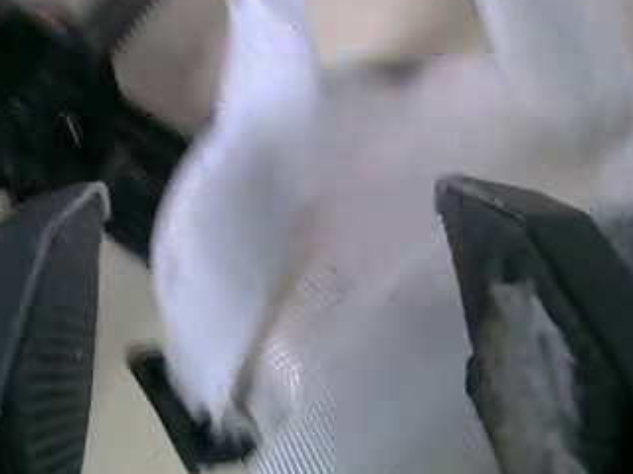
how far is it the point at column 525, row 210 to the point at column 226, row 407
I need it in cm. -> The straight-line distance between the point at column 525, row 210 and the point at column 226, row 407 is 6.6cm.
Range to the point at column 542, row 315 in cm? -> The distance between the lens and the point at column 542, row 315 is 7.6cm.
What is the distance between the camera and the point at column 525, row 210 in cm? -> Seen from the camera, the point at column 525, row 210 lies at a depth of 8.4cm.
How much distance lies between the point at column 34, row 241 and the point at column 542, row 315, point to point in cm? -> A string stretched from the point at column 34, row 241 to the point at column 542, row 315 would measure 5.0cm.
